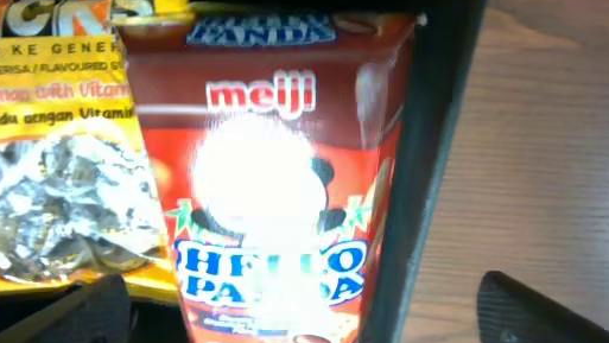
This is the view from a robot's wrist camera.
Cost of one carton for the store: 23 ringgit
Query: Can you tell me which is farther away, point (494, 215) or point (312, 120)?
Result: Point (494, 215)
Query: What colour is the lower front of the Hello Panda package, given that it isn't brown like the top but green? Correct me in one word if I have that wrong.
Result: Red
Query: How far away from the viewer does the red Hello Panda box seen at (278, 223) sit (millimeters)?
Result: About 105 mm
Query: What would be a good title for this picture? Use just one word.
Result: Snacks
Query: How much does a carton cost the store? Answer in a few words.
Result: 23 ringgit
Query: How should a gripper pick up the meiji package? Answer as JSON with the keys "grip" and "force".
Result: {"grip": "by its two opposite sides", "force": "gentle"}
Query: I want the one farther from the camera, point (431, 316) or point (267, 179).
Result: Point (431, 316)
Query: Please estimate how far point (201, 341) lies from point (511, 328). In millimeters, please.
Result: About 99 mm
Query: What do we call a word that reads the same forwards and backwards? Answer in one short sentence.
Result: It is called a palindrome.
